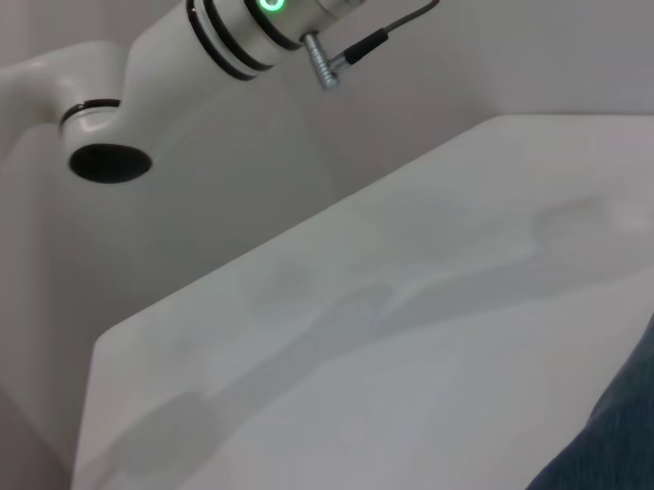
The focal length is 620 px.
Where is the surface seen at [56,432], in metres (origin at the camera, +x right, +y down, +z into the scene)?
(-0.731, 0.490, 1.650)

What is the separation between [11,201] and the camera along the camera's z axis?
4.409ft

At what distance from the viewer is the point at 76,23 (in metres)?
1.12

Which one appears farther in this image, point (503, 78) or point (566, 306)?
point (503, 78)

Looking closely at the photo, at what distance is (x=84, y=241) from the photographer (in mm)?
1403

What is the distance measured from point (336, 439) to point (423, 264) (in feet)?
0.64

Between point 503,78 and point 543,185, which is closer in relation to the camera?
point 543,185

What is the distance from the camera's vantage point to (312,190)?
140.4 centimetres

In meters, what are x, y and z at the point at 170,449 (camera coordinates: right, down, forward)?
(-0.111, 0.138, 0.425)

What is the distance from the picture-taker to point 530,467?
273 mm

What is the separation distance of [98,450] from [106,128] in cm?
25.0

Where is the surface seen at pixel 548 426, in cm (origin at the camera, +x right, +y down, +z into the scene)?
(9.9, 8.3, 28.9)

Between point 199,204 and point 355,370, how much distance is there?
1.03 meters

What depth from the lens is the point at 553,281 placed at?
39.8 centimetres

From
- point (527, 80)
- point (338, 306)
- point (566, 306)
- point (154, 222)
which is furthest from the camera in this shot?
point (154, 222)

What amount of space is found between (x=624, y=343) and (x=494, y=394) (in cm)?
7.0

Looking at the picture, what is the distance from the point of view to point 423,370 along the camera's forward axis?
14.71 inches

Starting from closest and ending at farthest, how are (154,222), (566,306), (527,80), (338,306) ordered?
(566,306) < (338,306) < (527,80) < (154,222)

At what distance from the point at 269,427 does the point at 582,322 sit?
20.0 centimetres

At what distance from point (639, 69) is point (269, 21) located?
1.285 ft

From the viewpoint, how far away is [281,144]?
53.42 inches

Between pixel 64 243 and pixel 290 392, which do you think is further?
pixel 64 243

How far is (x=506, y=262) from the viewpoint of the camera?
44.7 centimetres
